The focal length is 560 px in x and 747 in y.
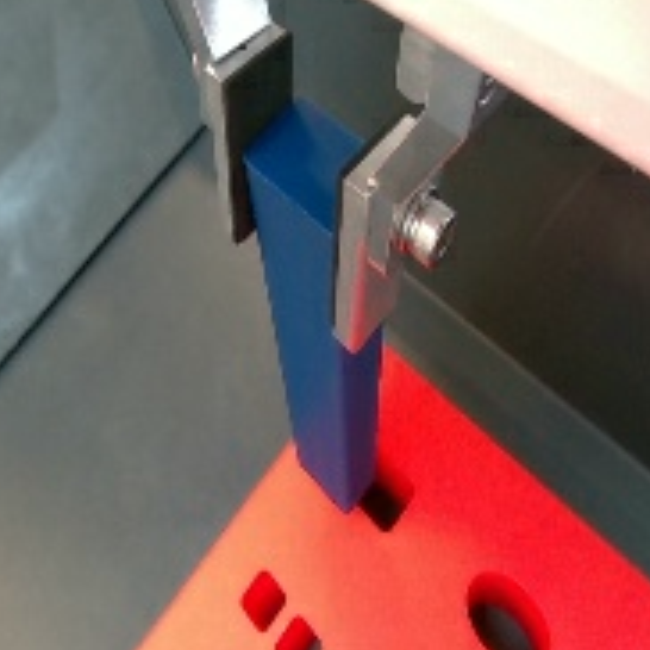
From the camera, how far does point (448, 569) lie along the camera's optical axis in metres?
0.255

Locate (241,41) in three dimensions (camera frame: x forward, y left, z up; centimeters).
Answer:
(12.8, 1.9, 4.8)

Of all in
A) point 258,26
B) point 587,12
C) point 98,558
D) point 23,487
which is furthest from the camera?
point 23,487

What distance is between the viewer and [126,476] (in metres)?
0.362

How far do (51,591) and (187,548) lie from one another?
0.313ft

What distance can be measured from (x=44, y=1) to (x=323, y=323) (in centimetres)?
41.4

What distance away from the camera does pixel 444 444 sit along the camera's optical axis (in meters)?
0.280

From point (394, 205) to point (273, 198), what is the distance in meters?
0.038

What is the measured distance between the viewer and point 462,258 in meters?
0.343

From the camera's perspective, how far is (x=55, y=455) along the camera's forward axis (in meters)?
0.380

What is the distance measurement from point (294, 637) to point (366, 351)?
0.496 ft

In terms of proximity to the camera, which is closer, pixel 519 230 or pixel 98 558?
pixel 519 230

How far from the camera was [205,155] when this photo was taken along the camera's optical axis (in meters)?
0.470

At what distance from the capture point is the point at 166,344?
400mm

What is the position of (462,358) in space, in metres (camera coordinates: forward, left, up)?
(0.352, -0.084, -0.016)

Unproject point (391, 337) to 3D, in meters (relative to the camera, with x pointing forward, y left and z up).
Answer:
(0.369, -0.042, -0.007)

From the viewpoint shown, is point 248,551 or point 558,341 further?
point 558,341

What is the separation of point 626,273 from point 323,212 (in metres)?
0.196

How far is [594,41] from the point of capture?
66 mm

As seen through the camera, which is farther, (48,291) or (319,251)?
(48,291)

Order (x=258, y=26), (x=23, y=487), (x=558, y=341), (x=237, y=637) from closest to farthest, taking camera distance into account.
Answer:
(x=258, y=26), (x=237, y=637), (x=558, y=341), (x=23, y=487)

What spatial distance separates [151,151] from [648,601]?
0.411 m

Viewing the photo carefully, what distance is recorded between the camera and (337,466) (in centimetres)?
21.4
